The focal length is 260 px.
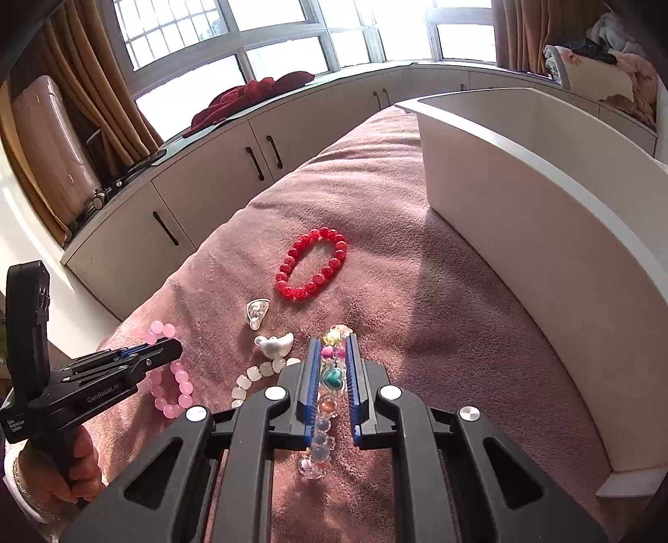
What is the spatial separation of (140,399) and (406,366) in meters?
0.241

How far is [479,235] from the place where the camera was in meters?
0.160

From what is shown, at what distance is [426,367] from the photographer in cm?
14.0

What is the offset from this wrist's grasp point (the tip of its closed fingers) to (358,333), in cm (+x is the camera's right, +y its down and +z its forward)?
(1.5, 0.0, 3.9)

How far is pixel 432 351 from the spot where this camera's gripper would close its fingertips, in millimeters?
62

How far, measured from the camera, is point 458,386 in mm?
126

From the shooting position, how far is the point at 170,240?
657 mm

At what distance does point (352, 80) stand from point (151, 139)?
0.917m

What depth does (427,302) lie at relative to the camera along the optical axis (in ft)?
0.545

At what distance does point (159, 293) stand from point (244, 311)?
172 mm

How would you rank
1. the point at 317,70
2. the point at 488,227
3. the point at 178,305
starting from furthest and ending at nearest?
the point at 317,70 > the point at 178,305 > the point at 488,227

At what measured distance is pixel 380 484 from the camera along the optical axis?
0.339 ft

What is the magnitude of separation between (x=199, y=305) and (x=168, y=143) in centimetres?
124.4

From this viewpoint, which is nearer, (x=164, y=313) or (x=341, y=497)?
(x=341, y=497)

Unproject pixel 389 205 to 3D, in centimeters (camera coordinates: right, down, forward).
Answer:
(5.2, -6.8, 23.2)

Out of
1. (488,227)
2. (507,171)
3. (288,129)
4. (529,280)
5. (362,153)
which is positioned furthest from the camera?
(288,129)

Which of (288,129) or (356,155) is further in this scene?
(288,129)

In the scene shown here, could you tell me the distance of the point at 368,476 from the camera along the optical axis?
0.109m

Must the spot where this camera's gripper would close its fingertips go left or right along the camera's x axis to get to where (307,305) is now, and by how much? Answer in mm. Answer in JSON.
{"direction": "left", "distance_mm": 22}

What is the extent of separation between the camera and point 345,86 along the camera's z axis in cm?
85.4

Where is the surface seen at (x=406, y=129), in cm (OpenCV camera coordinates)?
(11.1, -22.8, 33.5)

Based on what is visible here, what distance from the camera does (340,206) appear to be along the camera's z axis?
0.256 m

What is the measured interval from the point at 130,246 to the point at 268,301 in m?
0.650

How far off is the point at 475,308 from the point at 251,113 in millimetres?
826

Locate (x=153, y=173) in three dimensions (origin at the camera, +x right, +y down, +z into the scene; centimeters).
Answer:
(-50.2, -29.1, 53.7)

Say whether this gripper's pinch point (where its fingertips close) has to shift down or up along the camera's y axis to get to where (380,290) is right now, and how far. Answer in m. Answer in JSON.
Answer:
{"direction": "up", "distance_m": 0.027}

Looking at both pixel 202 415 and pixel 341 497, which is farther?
pixel 341 497
